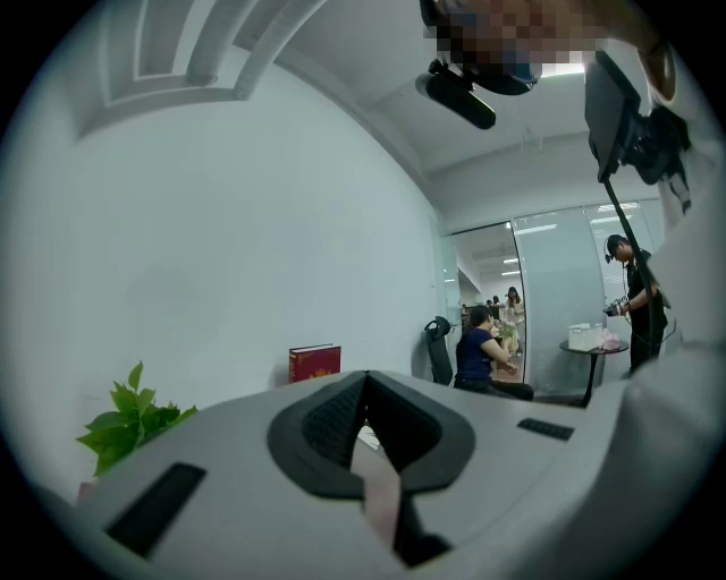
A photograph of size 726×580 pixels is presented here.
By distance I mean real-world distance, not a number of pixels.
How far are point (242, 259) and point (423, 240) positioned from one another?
5.264 ft

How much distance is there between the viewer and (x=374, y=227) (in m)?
1.02

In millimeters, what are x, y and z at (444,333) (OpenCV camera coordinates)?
(638, 368, 1287)

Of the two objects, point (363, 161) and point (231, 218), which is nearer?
point (231, 218)

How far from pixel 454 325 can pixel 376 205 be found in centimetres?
160.5

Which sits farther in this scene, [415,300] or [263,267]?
[415,300]

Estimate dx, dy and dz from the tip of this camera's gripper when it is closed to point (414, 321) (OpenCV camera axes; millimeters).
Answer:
(366, 197, 1142)

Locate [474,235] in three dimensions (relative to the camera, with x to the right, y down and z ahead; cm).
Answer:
(185.6, -90.5, 254.2)

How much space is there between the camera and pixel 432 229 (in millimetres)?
1997

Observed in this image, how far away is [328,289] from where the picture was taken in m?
0.69

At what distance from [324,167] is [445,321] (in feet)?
4.48

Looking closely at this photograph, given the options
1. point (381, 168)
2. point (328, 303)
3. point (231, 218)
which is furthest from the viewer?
point (381, 168)

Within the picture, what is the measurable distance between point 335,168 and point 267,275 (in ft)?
2.32

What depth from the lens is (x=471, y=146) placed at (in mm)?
2020

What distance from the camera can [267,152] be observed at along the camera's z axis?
0.52 m

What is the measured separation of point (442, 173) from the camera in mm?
2522

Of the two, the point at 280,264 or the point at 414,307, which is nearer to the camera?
the point at 280,264

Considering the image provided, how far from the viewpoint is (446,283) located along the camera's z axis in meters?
1.92

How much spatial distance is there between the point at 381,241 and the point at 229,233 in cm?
82.1

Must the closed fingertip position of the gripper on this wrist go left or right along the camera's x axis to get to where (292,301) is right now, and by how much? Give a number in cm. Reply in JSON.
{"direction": "left", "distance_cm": 26.1}

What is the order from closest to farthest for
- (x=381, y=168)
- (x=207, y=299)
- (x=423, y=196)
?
(x=207, y=299)
(x=381, y=168)
(x=423, y=196)

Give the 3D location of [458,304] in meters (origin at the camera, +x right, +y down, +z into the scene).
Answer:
(1.215, 0.207, 2.051)

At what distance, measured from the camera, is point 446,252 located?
2.13 meters

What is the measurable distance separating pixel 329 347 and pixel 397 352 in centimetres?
61.4

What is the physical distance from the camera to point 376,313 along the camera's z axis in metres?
0.91

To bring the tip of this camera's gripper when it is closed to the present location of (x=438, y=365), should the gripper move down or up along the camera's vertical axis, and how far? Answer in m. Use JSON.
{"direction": "down", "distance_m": 0.531}

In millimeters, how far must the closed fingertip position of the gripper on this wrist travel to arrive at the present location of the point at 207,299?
508
